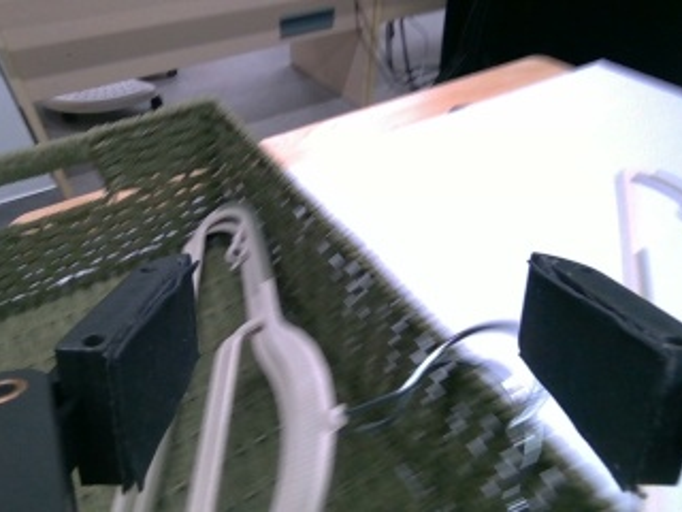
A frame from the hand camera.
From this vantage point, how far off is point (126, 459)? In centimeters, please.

It's about 6.6 centimeters away.

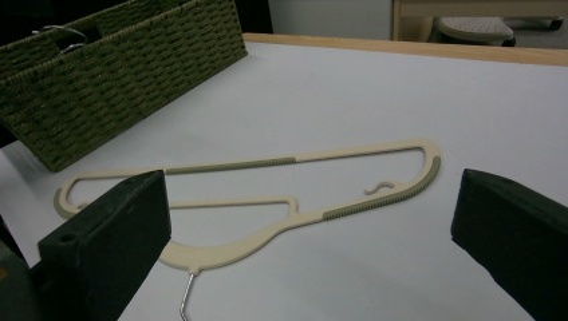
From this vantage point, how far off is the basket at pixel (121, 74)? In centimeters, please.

It's about 39.5 centimeters away.

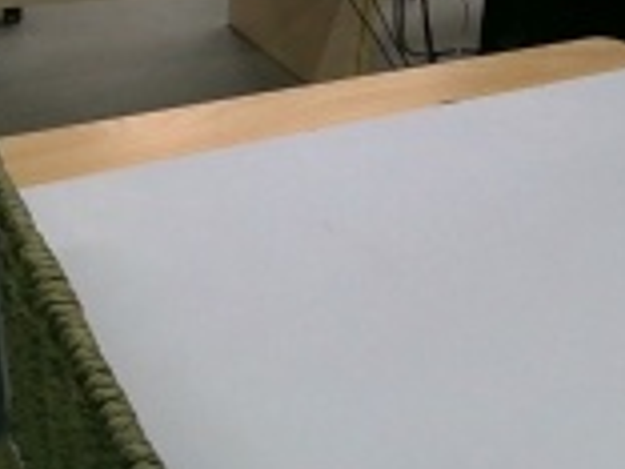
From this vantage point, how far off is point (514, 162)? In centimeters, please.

It's about 53.2 centimeters away.

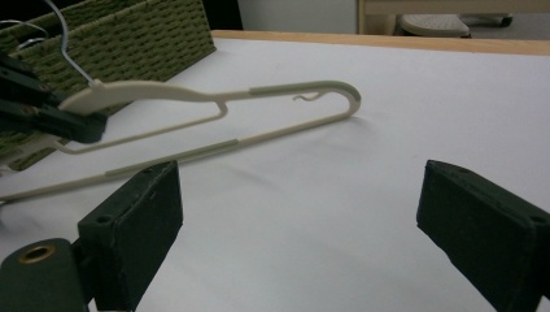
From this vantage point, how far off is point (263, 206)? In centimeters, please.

It's about 23.8 centimeters away.

